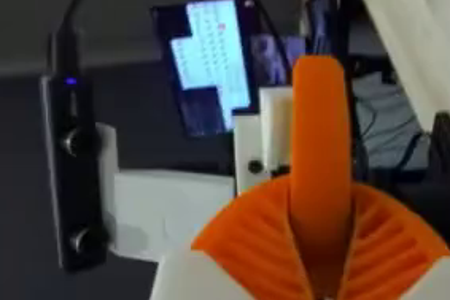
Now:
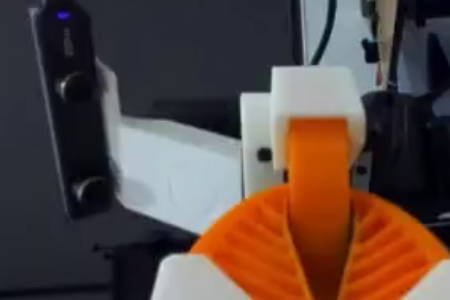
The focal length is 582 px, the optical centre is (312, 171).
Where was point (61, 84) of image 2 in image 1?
[66, 140]
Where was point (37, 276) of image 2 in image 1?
out of view
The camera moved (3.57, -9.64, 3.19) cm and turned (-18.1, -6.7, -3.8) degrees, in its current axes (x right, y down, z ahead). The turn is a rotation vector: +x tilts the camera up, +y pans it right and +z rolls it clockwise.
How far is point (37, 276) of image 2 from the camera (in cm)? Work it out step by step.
Same point in image 1: out of view, so can't triangulate
Estimated depth: about 233.0 cm
